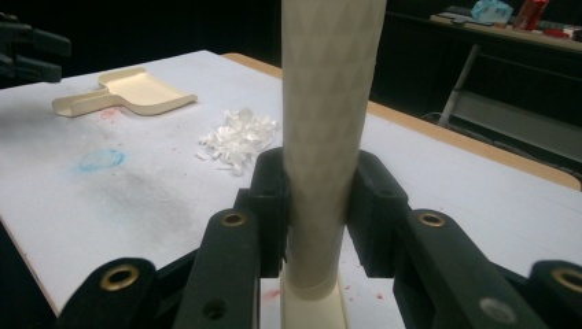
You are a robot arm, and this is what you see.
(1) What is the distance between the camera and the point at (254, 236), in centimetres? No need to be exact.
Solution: 7cm
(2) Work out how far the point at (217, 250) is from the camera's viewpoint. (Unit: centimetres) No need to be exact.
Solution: 6cm
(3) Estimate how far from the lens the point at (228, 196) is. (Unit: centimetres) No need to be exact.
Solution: 33cm
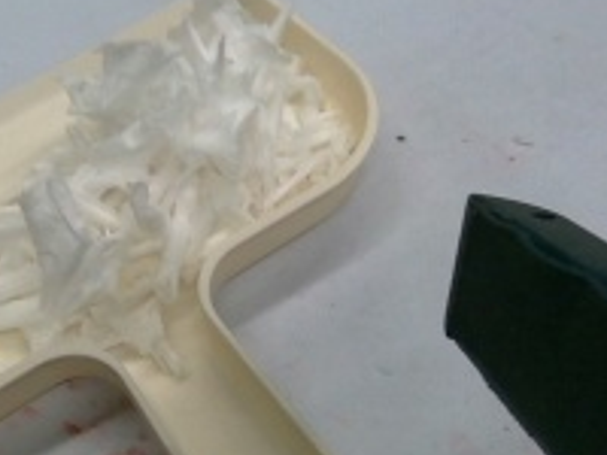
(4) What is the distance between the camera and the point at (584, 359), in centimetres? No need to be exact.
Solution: 8cm
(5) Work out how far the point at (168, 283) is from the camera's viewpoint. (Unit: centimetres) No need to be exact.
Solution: 15cm
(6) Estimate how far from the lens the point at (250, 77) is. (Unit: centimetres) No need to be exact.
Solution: 17cm
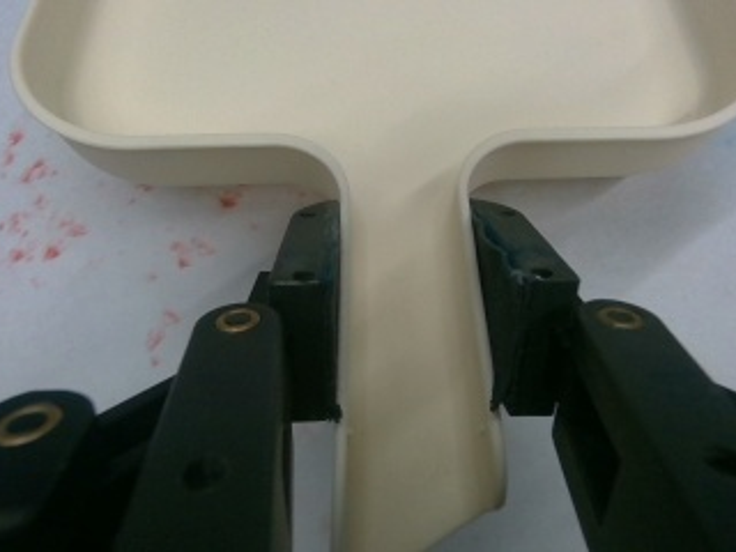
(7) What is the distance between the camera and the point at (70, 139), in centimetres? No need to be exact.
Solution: 10cm
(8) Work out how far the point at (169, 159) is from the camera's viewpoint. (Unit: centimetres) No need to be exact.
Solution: 10cm
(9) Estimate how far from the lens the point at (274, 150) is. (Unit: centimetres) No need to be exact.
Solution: 10cm
